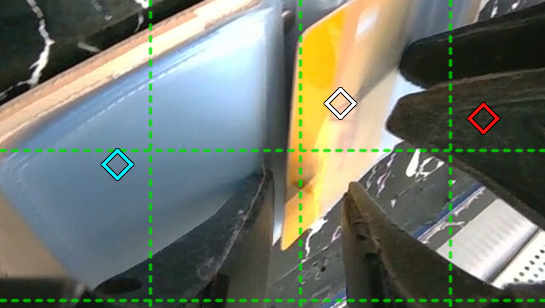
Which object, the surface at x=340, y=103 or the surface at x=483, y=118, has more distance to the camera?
The surface at x=340, y=103, it's more distant.

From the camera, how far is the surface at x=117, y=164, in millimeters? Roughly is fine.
110 millimetres or so.

